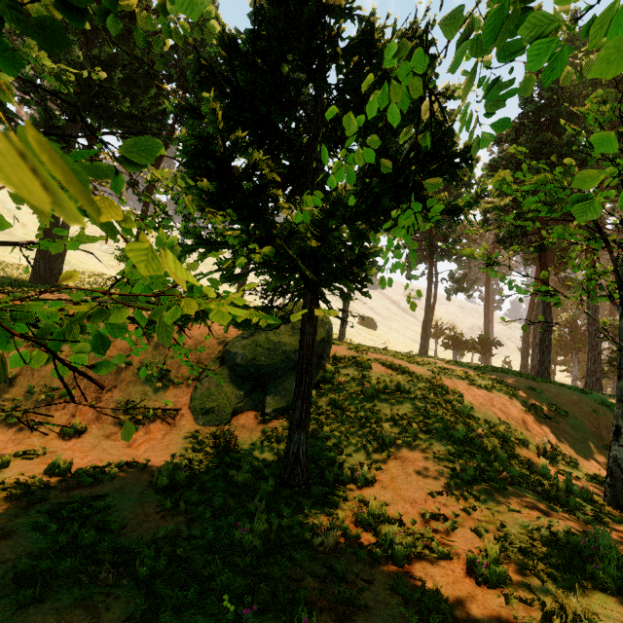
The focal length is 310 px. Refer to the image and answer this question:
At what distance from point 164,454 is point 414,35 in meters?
11.6

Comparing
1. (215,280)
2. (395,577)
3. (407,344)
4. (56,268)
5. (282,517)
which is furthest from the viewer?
(407,344)

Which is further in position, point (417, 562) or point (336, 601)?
point (417, 562)

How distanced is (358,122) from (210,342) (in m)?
12.1

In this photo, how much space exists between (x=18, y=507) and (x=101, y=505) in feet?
4.04

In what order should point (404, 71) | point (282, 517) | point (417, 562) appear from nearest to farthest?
point (404, 71)
point (417, 562)
point (282, 517)

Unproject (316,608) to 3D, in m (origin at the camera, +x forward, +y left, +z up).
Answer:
(3.65, -0.06, -3.48)

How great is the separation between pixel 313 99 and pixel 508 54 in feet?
24.5

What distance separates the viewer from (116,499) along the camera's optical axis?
18.6 ft

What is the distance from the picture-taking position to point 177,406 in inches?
402

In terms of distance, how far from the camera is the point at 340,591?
397 cm

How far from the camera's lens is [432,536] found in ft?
17.7

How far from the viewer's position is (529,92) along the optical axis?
7.14 feet

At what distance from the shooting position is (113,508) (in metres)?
5.36

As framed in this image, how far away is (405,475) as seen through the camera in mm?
7527

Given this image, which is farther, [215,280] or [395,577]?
[395,577]

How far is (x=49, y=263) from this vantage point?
61.5 ft

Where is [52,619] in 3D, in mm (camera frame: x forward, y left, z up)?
(3045, 2536, -3012)

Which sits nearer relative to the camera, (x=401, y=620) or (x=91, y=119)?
(x=401, y=620)

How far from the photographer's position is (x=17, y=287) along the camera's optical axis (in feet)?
46.8

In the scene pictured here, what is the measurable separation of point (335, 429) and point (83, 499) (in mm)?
6296

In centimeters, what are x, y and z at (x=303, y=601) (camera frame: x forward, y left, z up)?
(338, 9, -314)

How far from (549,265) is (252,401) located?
109ft
